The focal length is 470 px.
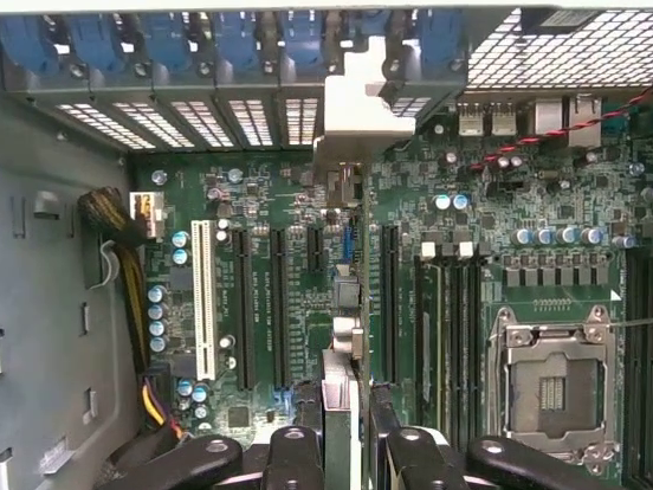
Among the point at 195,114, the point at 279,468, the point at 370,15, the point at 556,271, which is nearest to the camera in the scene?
the point at 279,468

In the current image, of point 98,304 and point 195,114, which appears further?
point 98,304

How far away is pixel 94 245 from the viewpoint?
0.210 metres

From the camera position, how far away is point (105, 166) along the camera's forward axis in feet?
0.743

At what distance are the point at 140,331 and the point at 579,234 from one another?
0.826ft

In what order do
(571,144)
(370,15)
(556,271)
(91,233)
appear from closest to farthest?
(370,15)
(91,233)
(571,144)
(556,271)

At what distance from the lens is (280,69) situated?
0.496 feet

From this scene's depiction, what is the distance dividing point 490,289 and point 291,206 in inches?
4.80

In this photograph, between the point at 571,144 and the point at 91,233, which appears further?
the point at 571,144

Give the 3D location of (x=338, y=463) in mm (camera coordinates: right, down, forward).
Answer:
(3, 60, 124)

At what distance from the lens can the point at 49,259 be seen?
0.172 metres

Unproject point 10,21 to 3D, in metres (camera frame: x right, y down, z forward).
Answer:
(-0.090, -0.063, 0.131)

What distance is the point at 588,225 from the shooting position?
0.270 meters

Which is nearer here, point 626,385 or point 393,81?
point 393,81

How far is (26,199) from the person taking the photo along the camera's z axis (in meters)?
0.159

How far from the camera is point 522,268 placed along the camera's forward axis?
0.266m

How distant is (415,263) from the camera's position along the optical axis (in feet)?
0.859

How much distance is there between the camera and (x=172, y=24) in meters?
0.136

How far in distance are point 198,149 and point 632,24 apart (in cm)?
19.6

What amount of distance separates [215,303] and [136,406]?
0.072 m

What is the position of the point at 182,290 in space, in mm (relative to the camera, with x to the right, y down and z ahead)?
(-80, 25, 255)

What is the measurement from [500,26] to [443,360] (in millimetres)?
173
